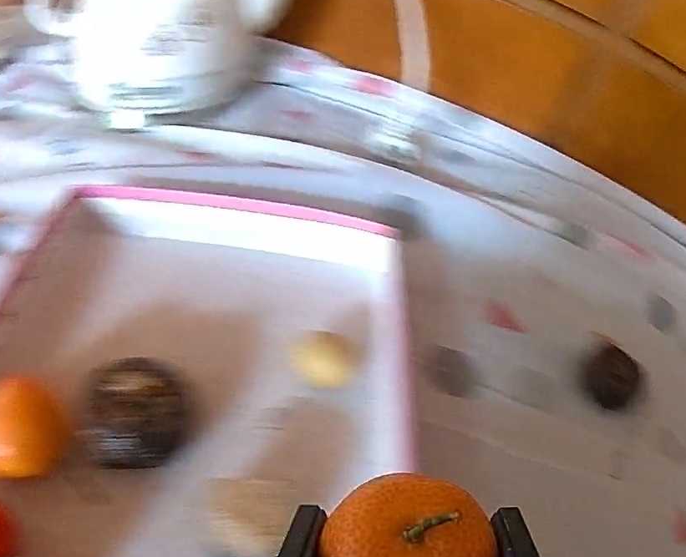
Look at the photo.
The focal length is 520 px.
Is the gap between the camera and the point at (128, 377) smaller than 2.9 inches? No
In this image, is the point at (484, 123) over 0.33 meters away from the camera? Yes
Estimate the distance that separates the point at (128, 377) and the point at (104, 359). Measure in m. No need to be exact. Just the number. 0.04
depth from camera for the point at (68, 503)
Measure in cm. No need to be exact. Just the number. 17
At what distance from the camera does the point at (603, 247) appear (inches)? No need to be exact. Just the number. 14
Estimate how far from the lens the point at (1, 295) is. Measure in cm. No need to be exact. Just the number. 20
